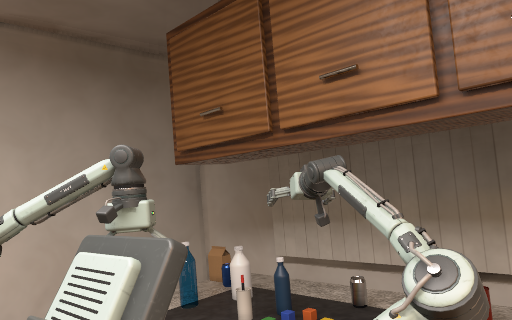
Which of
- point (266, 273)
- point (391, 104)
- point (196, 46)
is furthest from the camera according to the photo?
point (266, 273)

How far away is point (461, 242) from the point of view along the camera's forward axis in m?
2.02

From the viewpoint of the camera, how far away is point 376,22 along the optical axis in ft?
4.52

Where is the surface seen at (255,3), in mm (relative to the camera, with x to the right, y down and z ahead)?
(-2, -711, 1792)

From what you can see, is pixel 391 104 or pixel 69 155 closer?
pixel 391 104

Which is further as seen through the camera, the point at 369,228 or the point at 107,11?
the point at 107,11

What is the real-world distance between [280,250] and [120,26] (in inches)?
79.98

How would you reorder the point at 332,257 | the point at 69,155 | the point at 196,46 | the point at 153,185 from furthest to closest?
the point at 153,185, the point at 69,155, the point at 332,257, the point at 196,46

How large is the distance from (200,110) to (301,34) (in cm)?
71.9

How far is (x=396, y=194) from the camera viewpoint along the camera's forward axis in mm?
2263

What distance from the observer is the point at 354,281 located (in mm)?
1634

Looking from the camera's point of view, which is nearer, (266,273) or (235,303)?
(235,303)

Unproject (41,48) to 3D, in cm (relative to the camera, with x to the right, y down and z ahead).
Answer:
(-155.5, -80.8, 285.8)

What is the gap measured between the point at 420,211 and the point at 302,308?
0.92m

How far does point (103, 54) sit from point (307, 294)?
2.48 metres

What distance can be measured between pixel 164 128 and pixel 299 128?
211.7 centimetres

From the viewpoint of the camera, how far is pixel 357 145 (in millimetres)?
2436

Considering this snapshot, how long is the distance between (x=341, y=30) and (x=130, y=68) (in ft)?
7.70

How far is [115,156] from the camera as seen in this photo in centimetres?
72.1

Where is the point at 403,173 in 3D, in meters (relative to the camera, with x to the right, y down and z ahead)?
(0.835, 0.076, 2.233)

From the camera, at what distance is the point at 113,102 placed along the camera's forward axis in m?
3.21

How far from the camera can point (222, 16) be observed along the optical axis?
1.95 metres

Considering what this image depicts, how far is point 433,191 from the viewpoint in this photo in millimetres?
2118
